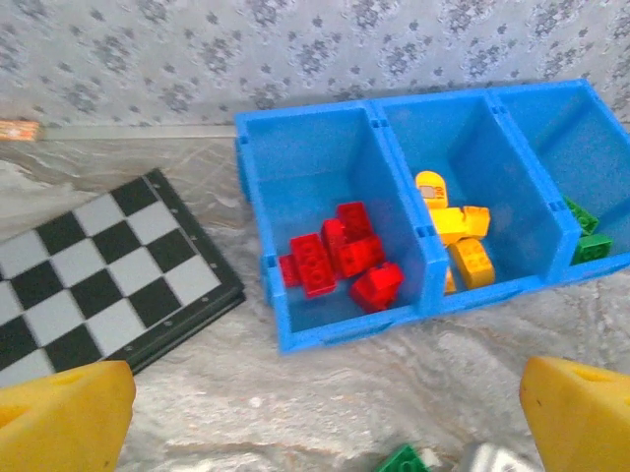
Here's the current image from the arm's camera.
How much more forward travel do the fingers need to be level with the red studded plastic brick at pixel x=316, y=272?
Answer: Around 0.280 m
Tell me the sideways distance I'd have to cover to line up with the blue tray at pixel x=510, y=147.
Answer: Right 0.208 m
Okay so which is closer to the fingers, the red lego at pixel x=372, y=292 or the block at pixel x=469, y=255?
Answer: The red lego
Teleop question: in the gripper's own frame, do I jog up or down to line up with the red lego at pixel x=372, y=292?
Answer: Down
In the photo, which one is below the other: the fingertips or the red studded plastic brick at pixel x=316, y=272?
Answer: The fingertips
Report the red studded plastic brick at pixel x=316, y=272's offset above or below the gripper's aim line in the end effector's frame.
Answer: Down 0.137 m
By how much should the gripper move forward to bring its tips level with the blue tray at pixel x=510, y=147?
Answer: Around 0.365 m
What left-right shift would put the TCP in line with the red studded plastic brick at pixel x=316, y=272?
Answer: Left 0.008 m
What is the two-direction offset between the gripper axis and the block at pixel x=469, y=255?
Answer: Right 0.173 m, down 0.146 m
